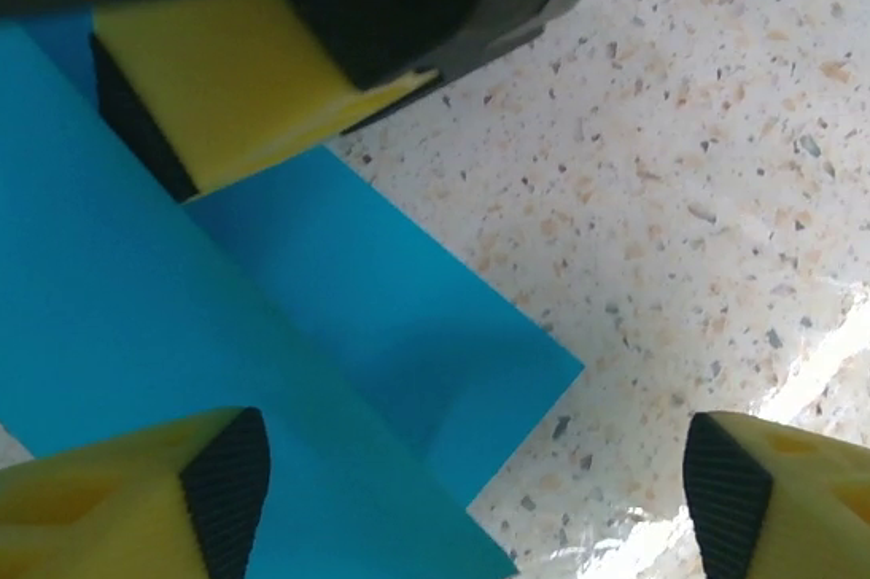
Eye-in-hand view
- axial distance tip to the teal paper @ (x=107, y=322): 4.7 cm
- the teal paper @ (x=107, y=322) left/right of gripper: left
